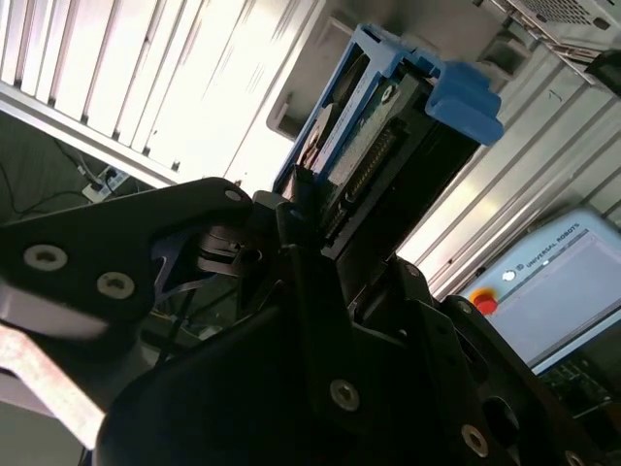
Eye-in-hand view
How far off is pixel <325, 381> from whoever took this picture? About 0.065 metres.
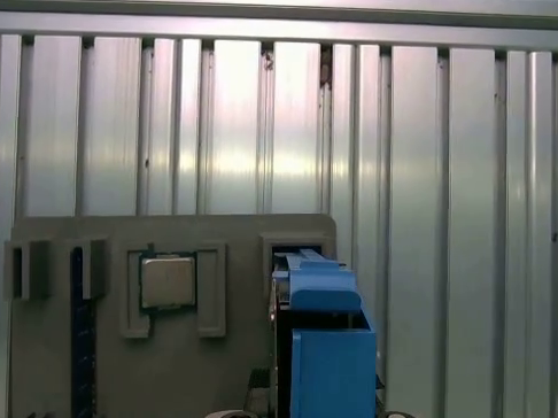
How far off is pixel <417, 16> from whoever took this picture? About 0.312 metres.
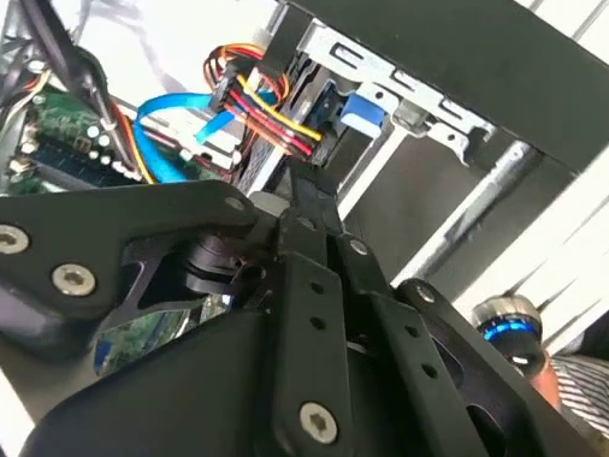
How far off is pixel <500, 416> from whoever took this picture? About 0.099 metres.
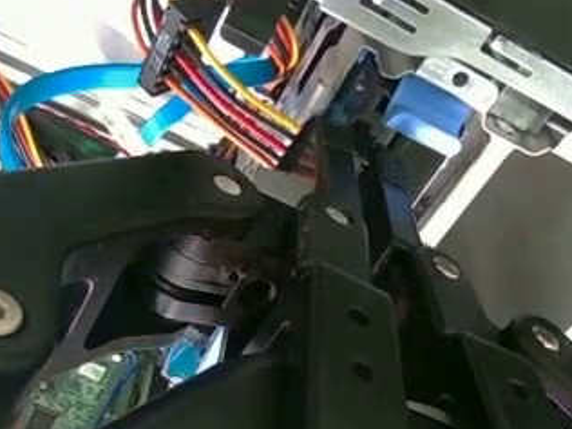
How far off is pixel <185, 9> from whoever took this picture? About 0.149 metres.
